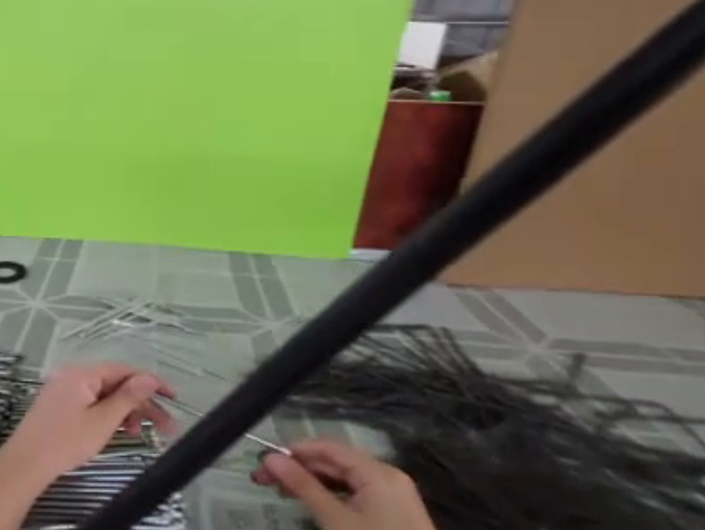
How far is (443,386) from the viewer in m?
0.658

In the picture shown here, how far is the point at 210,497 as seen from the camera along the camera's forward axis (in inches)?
18.57

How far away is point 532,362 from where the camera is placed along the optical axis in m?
0.796

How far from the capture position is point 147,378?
1.290 feet

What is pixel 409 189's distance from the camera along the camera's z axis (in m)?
0.930

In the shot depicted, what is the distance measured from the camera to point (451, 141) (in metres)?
0.872

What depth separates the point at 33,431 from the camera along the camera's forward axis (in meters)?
0.341

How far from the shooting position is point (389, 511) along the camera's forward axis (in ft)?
1.396
